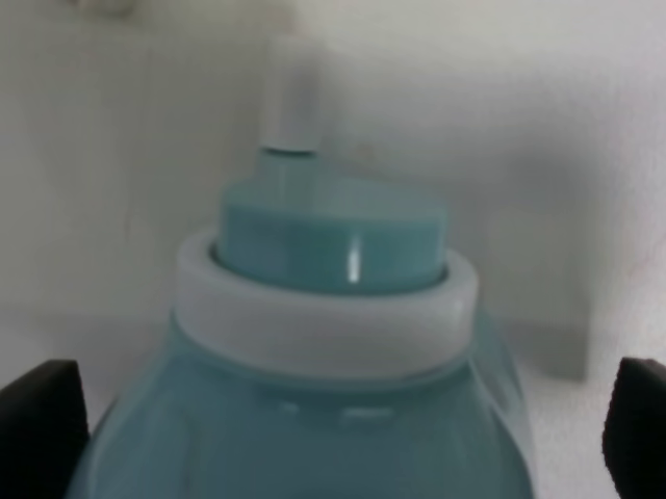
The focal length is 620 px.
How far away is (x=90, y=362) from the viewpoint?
15.0cm

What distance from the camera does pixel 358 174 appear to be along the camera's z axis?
0.133 metres

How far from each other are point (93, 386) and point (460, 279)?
0.091 metres

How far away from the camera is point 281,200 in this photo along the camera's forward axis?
0.136 meters

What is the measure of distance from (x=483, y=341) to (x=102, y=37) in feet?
0.339

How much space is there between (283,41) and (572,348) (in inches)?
3.52

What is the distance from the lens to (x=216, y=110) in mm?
132

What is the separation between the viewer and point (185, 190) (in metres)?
0.137

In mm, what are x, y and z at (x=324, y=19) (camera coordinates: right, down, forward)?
(-1, -47, 126)

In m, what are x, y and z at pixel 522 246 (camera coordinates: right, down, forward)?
(0.041, -0.001, 0.133)

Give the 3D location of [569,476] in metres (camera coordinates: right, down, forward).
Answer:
(0.055, 0.051, 0.144)

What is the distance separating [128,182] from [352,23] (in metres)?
0.058

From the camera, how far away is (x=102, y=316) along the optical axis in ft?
0.480

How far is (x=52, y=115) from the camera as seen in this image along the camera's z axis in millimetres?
135

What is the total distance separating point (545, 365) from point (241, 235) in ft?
0.239

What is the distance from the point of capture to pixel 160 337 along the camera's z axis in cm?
14.8

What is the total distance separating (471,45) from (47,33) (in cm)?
8.7

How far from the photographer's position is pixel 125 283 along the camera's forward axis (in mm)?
144
